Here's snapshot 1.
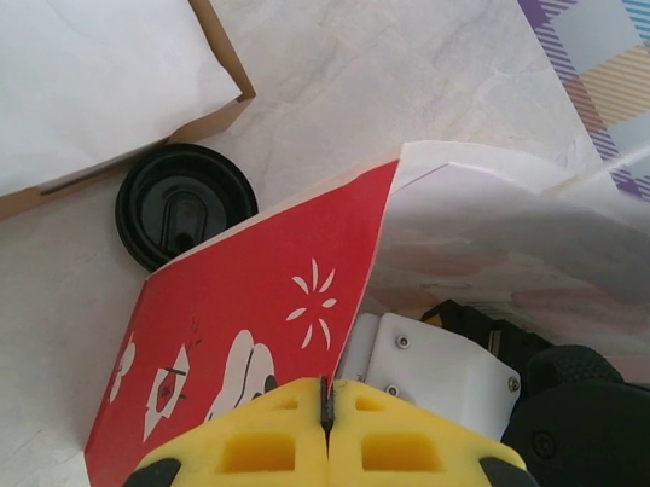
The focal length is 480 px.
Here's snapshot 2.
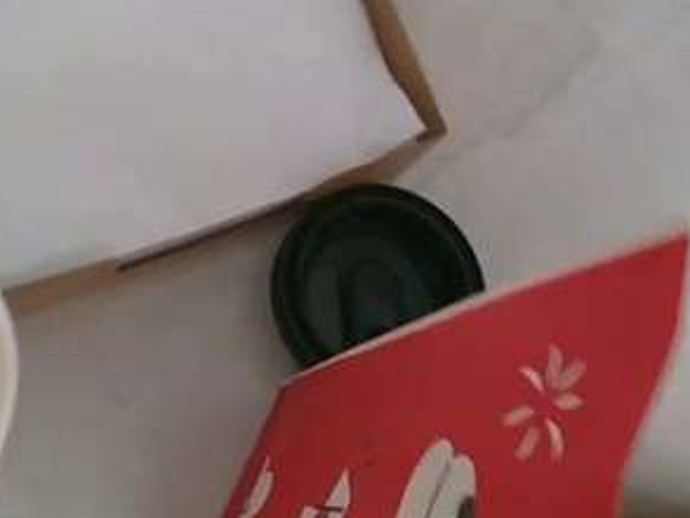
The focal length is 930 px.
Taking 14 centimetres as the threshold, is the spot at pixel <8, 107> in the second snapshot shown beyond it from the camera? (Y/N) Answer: Y
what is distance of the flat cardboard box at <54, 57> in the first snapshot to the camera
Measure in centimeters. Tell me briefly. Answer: Depth: 27 centimetres.
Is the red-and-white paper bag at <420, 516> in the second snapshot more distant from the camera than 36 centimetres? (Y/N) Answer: N
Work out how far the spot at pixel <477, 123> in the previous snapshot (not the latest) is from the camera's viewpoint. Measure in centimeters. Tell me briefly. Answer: Somewhere near 51 centimetres.
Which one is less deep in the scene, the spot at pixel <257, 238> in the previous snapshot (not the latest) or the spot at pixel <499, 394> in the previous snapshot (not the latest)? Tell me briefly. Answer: Pretty sure it's the spot at pixel <257, 238> in the previous snapshot (not the latest).
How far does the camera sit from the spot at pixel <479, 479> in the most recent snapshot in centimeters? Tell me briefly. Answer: Roughly 17 centimetres from the viewpoint.
